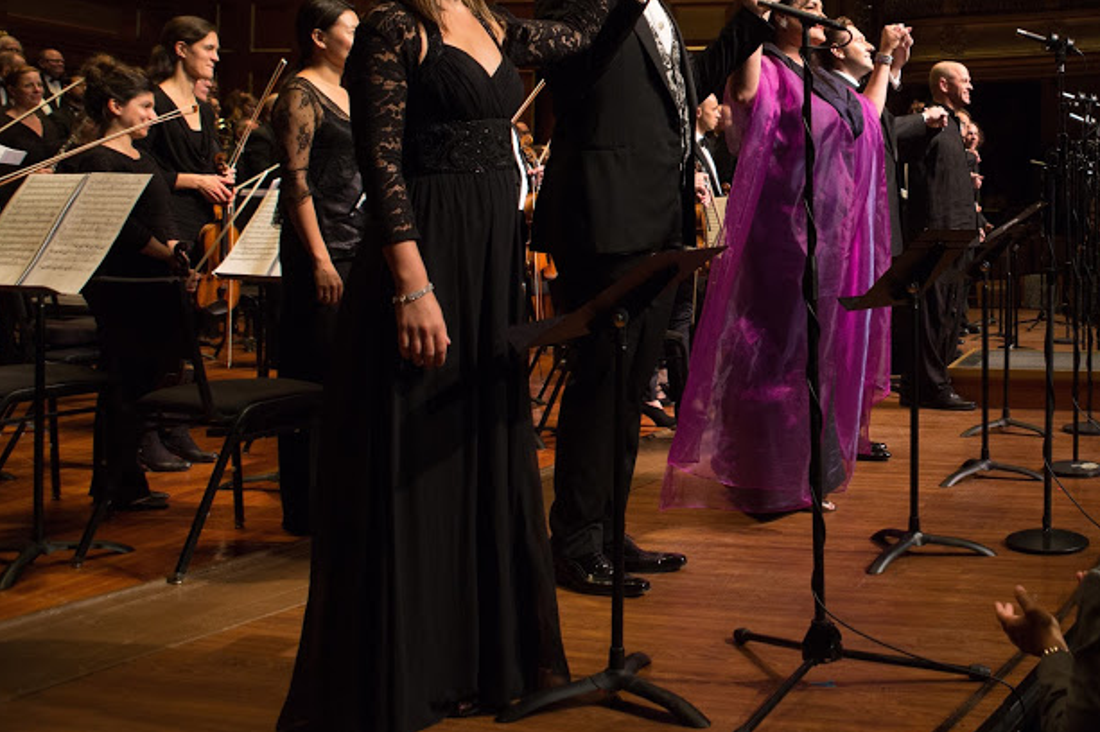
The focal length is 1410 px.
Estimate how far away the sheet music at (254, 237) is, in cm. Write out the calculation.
Endpoints: (276, 178), (276, 277)
Physical size ≈ 31.4 cm
Apparent size = 277 - 178 = 99 px
Distance from the camera = focal length · physical size / apparent size = 1410 · 31.4 / 99 = 447.2 cm
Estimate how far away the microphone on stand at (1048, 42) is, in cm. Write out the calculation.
Endpoints: (1017, 27), (1070, 59)
Physical size ≈ 20.3 cm
Apparent size = √((1070 - 1017)² + (59 - 27)²) = 62 px
Distance from the camera = focal length · physical size / apparent size = 1410 · 20.3 / 62 = 461.7 cm
